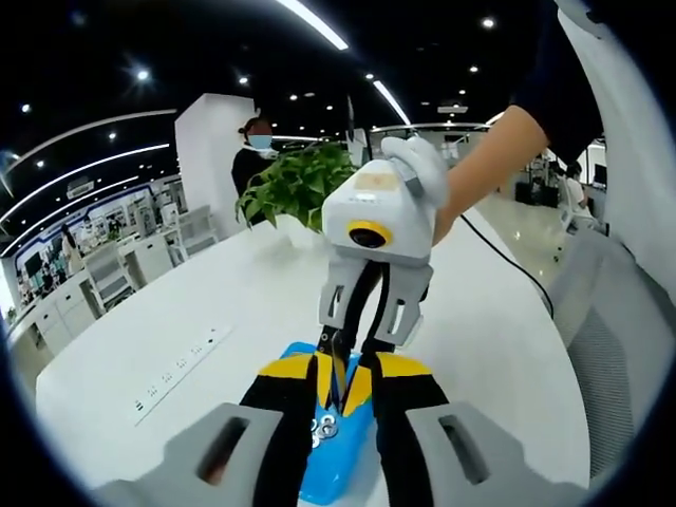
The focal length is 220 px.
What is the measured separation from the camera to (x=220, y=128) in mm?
2468

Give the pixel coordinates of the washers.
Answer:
(322, 425)

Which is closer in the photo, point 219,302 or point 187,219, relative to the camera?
point 219,302

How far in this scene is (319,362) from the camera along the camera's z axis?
15.5 centimetres

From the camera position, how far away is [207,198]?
2661 millimetres

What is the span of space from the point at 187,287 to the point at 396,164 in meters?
0.682

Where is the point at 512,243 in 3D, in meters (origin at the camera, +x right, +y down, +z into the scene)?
(2.314, -0.148, 2.394)

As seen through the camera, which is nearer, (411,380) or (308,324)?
(411,380)

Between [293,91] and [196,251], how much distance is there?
3.291 metres

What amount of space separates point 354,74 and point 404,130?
2477 mm

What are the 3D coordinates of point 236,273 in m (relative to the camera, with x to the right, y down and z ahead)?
(-0.319, 0.056, 0.613)

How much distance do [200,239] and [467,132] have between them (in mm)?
6150

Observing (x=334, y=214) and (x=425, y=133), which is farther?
(x=425, y=133)

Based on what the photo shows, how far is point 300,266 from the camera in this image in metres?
0.591

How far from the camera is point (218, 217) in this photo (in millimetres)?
2694

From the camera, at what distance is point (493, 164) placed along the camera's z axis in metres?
0.180

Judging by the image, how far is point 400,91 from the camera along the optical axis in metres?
3.718

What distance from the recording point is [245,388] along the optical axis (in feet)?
0.794
